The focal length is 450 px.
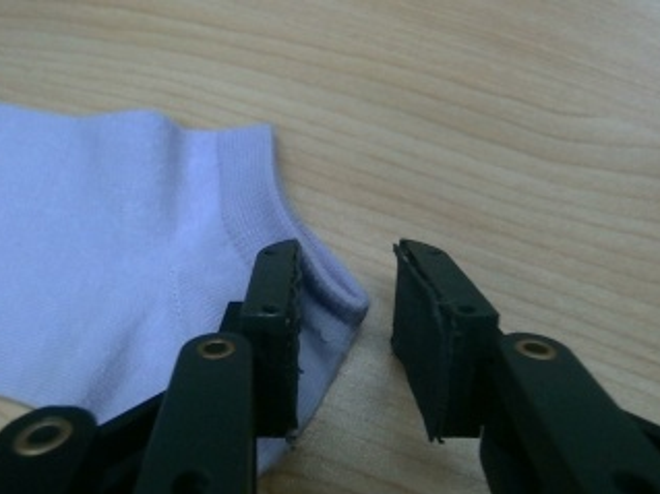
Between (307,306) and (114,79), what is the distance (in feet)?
0.356

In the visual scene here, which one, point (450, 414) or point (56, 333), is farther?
point (56, 333)

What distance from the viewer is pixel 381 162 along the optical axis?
0.132 metres

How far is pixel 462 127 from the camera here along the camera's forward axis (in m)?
0.137

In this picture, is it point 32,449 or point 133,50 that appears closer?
point 32,449

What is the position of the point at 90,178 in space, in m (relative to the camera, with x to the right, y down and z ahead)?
(-0.070, -0.020, 0.128)

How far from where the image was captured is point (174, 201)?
12.6 centimetres

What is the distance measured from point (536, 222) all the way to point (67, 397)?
4.93 inches

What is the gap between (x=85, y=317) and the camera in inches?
4.27

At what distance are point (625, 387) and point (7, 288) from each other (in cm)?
15.2

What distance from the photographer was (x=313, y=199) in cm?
12.6

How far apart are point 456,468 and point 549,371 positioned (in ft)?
0.150

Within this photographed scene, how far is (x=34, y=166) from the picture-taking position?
0.423ft

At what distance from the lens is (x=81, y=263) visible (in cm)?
11.5

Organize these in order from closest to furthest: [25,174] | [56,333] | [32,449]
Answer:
[32,449], [56,333], [25,174]

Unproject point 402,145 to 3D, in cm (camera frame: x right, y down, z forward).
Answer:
(2.1, -3.0, 13.4)

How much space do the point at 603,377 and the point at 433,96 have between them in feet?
0.298

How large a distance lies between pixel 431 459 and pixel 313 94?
108 mm

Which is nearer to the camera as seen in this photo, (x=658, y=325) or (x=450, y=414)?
(x=450, y=414)

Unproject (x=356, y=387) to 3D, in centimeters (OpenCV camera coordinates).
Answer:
(0.6, 3.3, 10.5)

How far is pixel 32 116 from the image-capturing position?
13.8cm

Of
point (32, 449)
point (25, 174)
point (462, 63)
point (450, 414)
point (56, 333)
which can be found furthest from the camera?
point (462, 63)

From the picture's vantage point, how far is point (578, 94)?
14.2cm
